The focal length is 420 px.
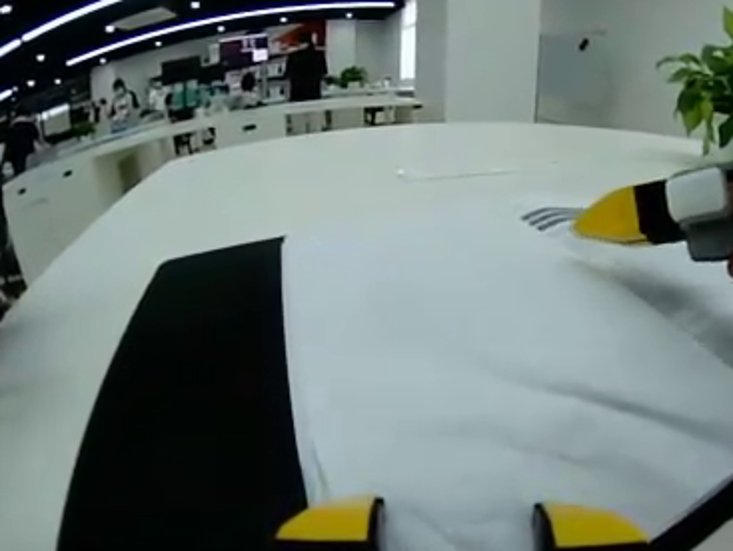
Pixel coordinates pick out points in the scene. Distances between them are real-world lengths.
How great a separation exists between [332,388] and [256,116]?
90.08 inches

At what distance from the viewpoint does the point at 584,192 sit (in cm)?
42.5

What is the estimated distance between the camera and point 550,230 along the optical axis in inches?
11.58

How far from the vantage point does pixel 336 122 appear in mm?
4774

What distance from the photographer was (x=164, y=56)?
5888mm

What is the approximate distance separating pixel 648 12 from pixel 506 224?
3.252 metres

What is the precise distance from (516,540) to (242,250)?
0.291 meters

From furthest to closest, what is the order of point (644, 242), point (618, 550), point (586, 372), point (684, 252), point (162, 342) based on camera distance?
point (684, 252) → point (162, 342) → point (644, 242) → point (586, 372) → point (618, 550)

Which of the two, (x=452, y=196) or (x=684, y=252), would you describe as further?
(x=452, y=196)

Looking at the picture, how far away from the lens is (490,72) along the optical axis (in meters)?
2.625

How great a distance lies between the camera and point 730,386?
4.90 inches

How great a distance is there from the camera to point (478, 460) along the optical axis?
12.8cm

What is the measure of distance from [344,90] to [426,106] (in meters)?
2.374

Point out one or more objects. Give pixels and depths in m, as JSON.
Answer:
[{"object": "blank page", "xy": [478, 374], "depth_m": 0.167}]

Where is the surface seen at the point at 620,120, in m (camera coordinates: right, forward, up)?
(1.885, 2.672, 1.267)

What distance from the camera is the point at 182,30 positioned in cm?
571.2

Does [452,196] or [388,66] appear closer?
[452,196]

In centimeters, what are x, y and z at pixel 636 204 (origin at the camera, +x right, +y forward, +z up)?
(13.3, 17.8, 3.9)
